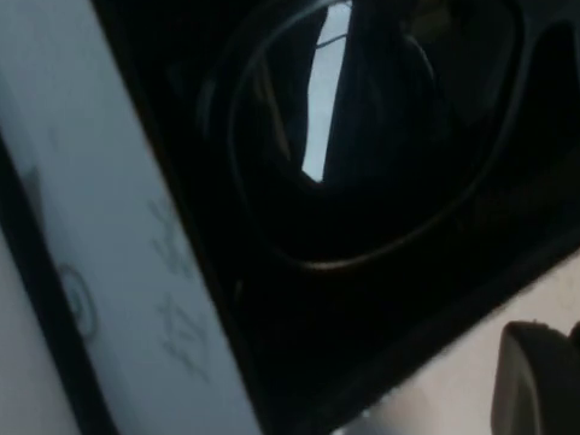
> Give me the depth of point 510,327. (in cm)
Roughly 11.2 centimeters from the viewpoint.
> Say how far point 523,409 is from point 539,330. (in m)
It comes to 0.023 meters.
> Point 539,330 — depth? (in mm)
I'd estimate 109 millimeters.
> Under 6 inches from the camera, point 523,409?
Yep.
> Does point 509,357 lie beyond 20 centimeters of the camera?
Nope.
